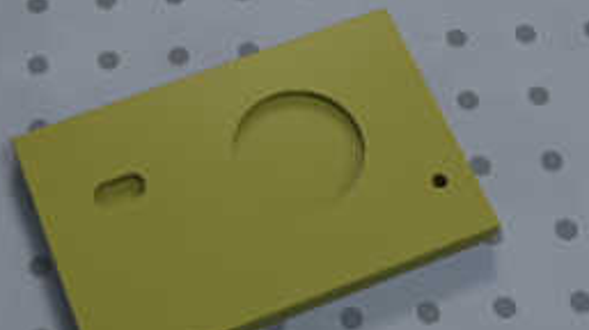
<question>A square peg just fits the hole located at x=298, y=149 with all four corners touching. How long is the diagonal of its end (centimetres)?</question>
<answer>3.6 cm</answer>
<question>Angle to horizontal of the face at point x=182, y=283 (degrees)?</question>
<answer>0 deg</answer>
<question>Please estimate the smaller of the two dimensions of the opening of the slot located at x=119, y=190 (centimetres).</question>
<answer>0.8 cm</answer>
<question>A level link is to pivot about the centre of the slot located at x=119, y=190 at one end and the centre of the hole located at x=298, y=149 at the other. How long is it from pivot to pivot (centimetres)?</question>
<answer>5.0 cm</answer>
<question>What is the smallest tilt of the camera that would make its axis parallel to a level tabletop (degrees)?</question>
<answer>66 deg</answer>
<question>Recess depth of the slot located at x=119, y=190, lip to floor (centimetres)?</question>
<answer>0.4 cm</answer>
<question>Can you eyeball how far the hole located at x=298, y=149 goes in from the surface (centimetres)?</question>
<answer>0.4 cm</answer>
